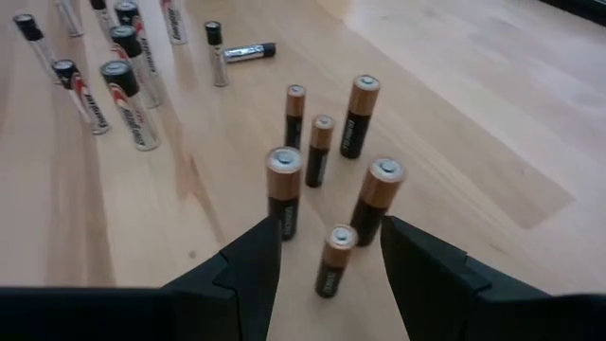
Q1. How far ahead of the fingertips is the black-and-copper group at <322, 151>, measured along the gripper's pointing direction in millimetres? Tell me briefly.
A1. About 46 mm along the axis.

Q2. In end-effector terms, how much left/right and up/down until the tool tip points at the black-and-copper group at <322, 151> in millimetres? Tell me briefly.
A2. Translate 2 mm left and 14 mm up.

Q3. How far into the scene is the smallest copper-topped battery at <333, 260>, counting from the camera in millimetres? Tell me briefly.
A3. Close to 106 mm.

